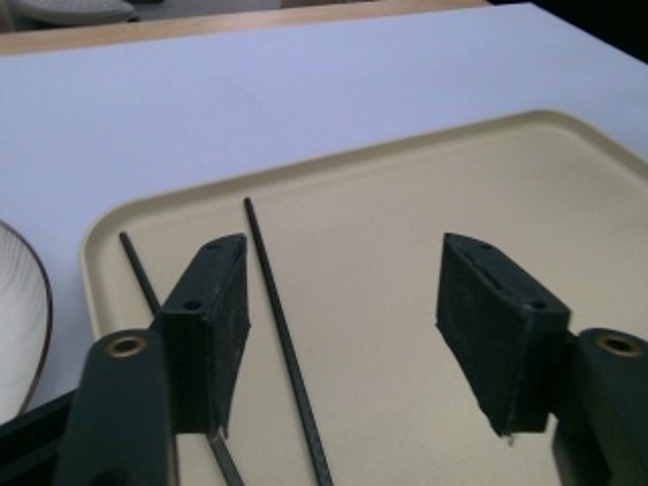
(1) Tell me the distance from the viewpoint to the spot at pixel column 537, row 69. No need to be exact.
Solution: 18 inches.
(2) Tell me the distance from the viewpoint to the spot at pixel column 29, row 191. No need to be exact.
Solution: 10 inches.
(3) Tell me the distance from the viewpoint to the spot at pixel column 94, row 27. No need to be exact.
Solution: 17 inches.
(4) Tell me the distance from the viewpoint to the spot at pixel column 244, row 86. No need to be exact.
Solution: 14 inches.
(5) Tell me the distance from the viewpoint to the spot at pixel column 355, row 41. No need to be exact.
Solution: 18 inches.
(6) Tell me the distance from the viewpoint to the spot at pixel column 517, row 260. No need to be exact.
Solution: 10 inches.
